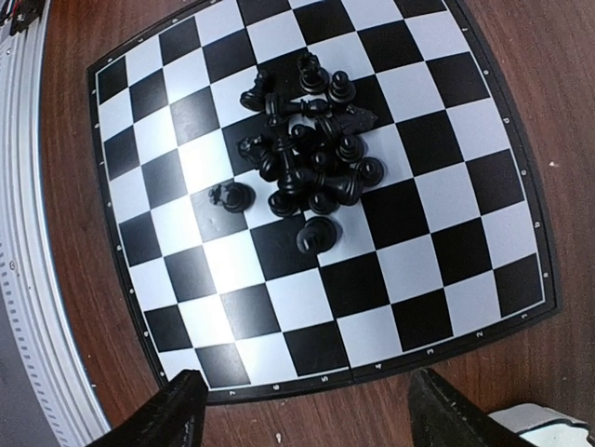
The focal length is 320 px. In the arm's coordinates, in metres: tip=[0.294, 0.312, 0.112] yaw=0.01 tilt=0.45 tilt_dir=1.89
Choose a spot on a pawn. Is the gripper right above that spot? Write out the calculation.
Pawn: pixel (317, 237)
Where the gripper would land: (327, 320)
Gap right in the image ≈ -0.004 m
Gap up in the image ≈ 0.047 m
Image right, in the arm's axes = (cos(yaw), sin(yaw)) = (cos(0.01), sin(0.01)) = (1.000, 0.010)
Image up, in the arm's axes = (-sin(yaw), cos(yaw)) = (-0.010, 1.000)
Move = gap right · image right + gap up · image up = -0.004 · (1.000, 0.010) + 0.047 · (-0.010, 1.000) = (-0.004, 0.047) m
New position = tip + move = (0.294, 0.312) + (-0.004, 0.047) = (0.290, 0.359) m
Distance to move = √((-0.004)² + 0.047²) = 0.047 m
Lined up (within 0.02 m)? 0.047 ≥ 0.02, so no
